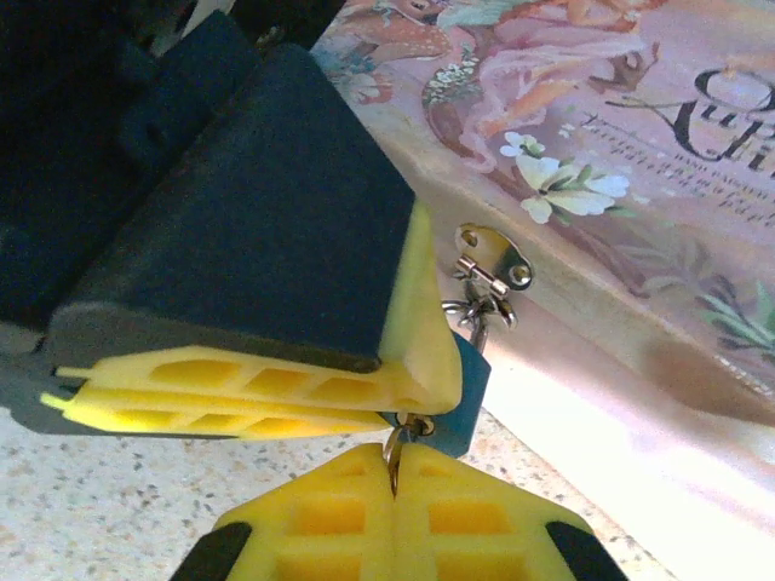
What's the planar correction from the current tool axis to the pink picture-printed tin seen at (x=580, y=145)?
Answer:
It's 0.050m right and 0.052m up.
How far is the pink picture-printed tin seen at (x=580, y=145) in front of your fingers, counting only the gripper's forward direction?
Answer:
That'd be 0.065m.
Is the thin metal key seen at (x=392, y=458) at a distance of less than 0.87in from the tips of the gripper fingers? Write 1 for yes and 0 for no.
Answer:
1
